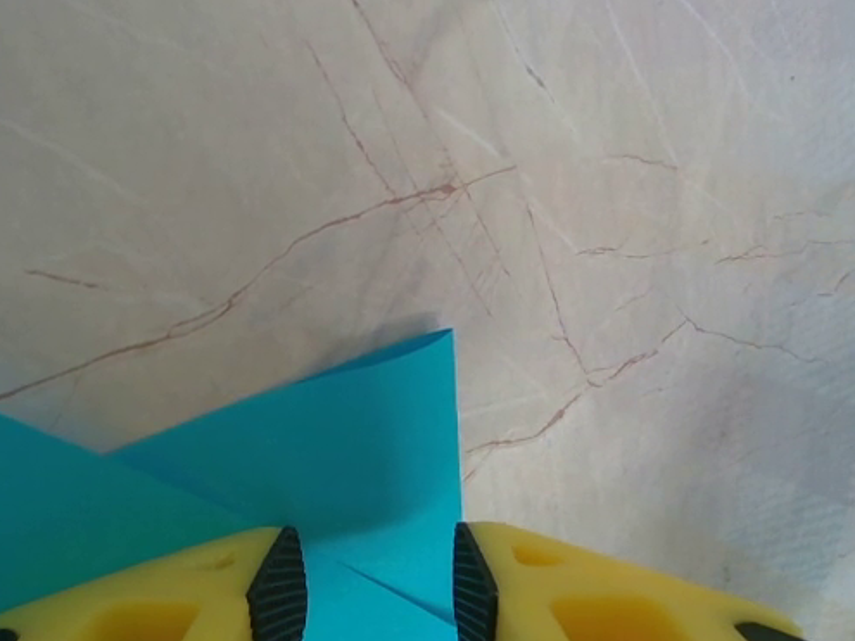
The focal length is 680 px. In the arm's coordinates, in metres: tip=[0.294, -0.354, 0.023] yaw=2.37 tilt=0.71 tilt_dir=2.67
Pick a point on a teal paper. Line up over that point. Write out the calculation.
Teal paper: pixel (26, 517)
Spot straight below the gripper: (344, 536)
Gap right in the image ~ -0.039 m
Gap up in the image ~ 0.019 m
Image right, in the arm's axes = (cos(yaw), sin(yaw)) = (cos(2.37), sin(2.37)) = (-0.717, 0.697)
Image up, in the arm's axes = (-sin(yaw), cos(yaw)) = (-0.697, -0.717)
Move = gap right * image right + gap up * image up = -0.039 * (-0.717, 0.697) + 0.019 * (-0.697, -0.717) = (0.015, -0.041) m
Target = tip + move = (0.294, -0.354) + (0.015, -0.041) = (0.309, -0.395) m
Distance to move = sqrt(0.015**2 + (-0.041)**2) = 0.044 m
Lined up already (within 0.02 m)? 0.044 >= 0.02, so no
